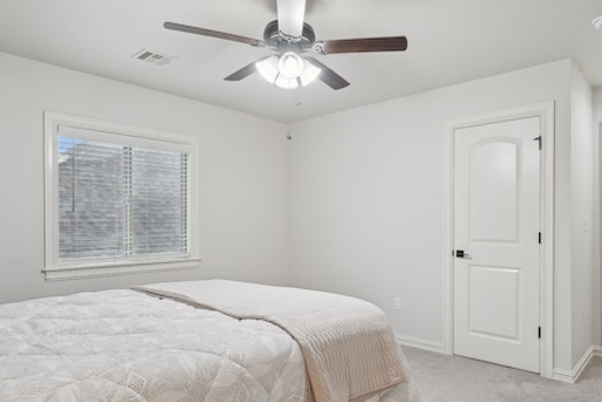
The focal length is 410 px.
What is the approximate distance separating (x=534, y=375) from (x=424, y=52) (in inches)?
103

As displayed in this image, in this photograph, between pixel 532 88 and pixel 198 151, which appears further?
pixel 198 151

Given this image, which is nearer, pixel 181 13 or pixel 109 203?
pixel 181 13

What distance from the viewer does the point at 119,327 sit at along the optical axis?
1808mm

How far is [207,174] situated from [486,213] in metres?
2.76

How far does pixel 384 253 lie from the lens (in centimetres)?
416

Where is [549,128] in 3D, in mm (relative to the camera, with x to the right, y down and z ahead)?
(1941, -566, 3093)

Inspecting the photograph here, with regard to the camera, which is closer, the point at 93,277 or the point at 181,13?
the point at 181,13

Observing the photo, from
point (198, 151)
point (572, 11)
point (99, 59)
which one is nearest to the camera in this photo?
point (572, 11)

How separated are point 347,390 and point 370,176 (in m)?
2.86

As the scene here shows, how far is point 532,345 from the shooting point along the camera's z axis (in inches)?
122

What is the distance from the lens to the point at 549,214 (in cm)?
306

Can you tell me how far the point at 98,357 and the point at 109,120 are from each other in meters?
2.79

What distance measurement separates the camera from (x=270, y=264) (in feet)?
16.1

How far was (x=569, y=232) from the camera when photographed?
295cm

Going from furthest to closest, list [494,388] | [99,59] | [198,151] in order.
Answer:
[198,151] → [99,59] → [494,388]

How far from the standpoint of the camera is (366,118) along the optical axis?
14.3ft

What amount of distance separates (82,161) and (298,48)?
225 centimetres

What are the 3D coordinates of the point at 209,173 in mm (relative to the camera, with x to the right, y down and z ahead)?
(-945, -278, 4378)

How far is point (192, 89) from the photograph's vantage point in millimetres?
3956

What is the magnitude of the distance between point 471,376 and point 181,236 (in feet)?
9.71

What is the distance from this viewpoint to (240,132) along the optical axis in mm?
4665

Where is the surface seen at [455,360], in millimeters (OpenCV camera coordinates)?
(1367, 1400, 3438)
